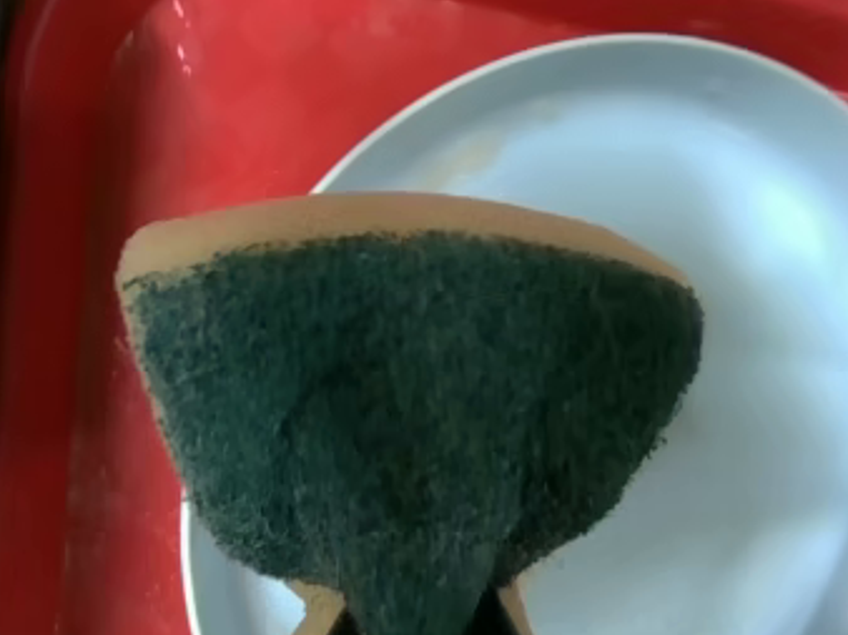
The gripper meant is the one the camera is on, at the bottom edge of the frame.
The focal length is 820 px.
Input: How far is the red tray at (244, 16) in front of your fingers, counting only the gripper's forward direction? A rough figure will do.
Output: 10cm forward.
